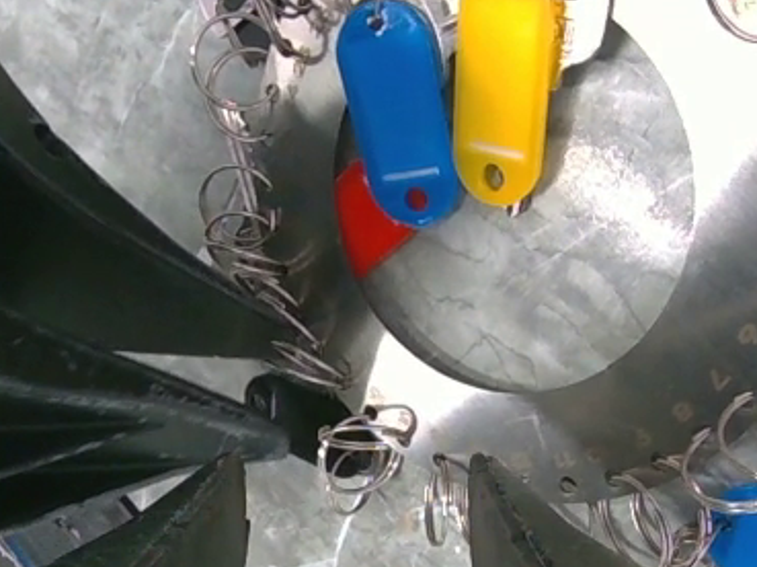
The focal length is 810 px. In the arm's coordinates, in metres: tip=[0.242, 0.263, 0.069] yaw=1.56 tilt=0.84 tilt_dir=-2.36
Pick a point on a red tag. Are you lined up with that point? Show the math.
Red tag: at (370, 233)
Where the gripper would land if lowered vertically: (508, 392)
Offset right in the image ≈ -0.037 m
Offset up in the image ≈ 0.035 m
Image right, in the arm's axes = (cos(yaw), sin(yaw)) = (cos(1.56), sin(1.56)) = (0.011, 1.000)
Image up, in the arm's axes = (-sin(yaw), cos(yaw)) = (-1.000, 0.011)
Move = offset right × image right + offset up × image up = -0.037 × (0.011, 1.000) + 0.035 × (-1.000, 0.011) = (-0.035, -0.037) m
Target = tip + move = (0.242, 0.263) + (-0.035, -0.037) = (0.207, 0.226) m
Distance to move = √((-0.035)² + (-0.037)²) = 0.051 m
Lined up (within 0.02 m)? 0.051 ≥ 0.02, so no
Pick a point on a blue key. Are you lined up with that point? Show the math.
Blue key: at (388, 52)
Where the gripper would land if lowered vertically: (508, 392)
Offset right in the image ≈ -0.025 m
Offset up in the image ≈ 0.075 m
Image right, in the arm's axes = (cos(yaw), sin(yaw)) = (cos(1.56), sin(1.56)) = (0.011, 1.000)
Image up, in the arm's axes = (-sin(yaw), cos(yaw)) = (-1.000, 0.011)
Move = offset right × image right + offset up × image up = -0.025 × (0.011, 1.000) + 0.075 × (-1.000, 0.011) = (-0.075, -0.024) m
Target = tip + move = (0.242, 0.263) + (-0.075, -0.024) = (0.167, 0.239) m
Distance to move = √((-0.075)² + (-0.024)²) = 0.079 m
Lined up (within 0.02 m)? 0.079 ≥ 0.02, so no
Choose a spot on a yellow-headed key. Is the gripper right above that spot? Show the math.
Yellow-headed key: at (511, 11)
Where the gripper would land if lowered vertically: (508, 392)
Offset right in the image ≈ 0.004 m
Offset up in the image ≈ 0.081 m
Image right, in the arm's axes = (cos(yaw), sin(yaw)) = (cos(1.56), sin(1.56)) = (0.011, 1.000)
Image up, in the arm's axes = (-sin(yaw), cos(yaw)) = (-1.000, 0.011)
Move = offset right × image right + offset up × image up = 0.004 × (0.011, 1.000) + 0.081 × (-1.000, 0.011) = (-0.081, 0.005) m
Target = tip + move = (0.242, 0.263) + (-0.081, 0.005) = (0.161, 0.268) m
Distance to move = √((-0.081)² + 0.005²) = 0.081 m
Lined up (within 0.02 m)? 0.081 ≥ 0.02, so no
